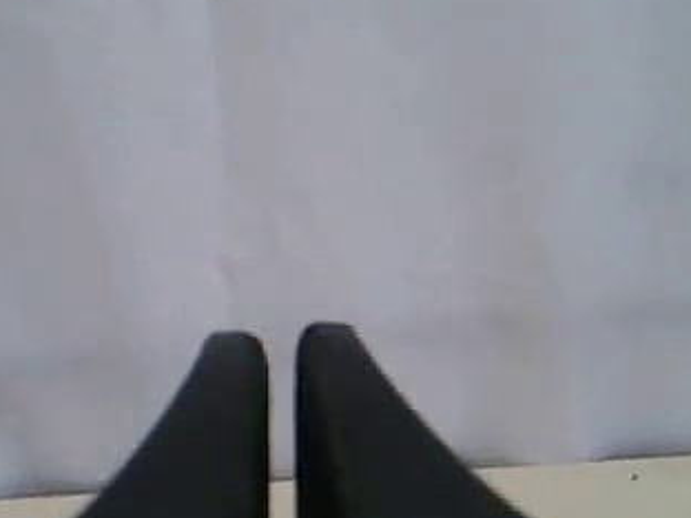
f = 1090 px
Which of the spot at (83, 441) and the spot at (213, 370) is at the greater distance from the camera? Tell me briefly. My answer is the spot at (83, 441).
For the spot at (215, 291) and the spot at (501, 512), which is farther from the camera? Tell me briefly. The spot at (215, 291) is deeper.
Relative to the spot at (353, 9), how far back does the spot at (169, 381) sit? Tell me briefly. It's 12.2 cm deeper.
i need the depth for the spot at (479, 322)
Tell me briefly. Somewhere near 77.4 cm.
Measure the spot at (353, 9) to the spot at (83, 441), straight line. Tell me briefly. 38.8 cm
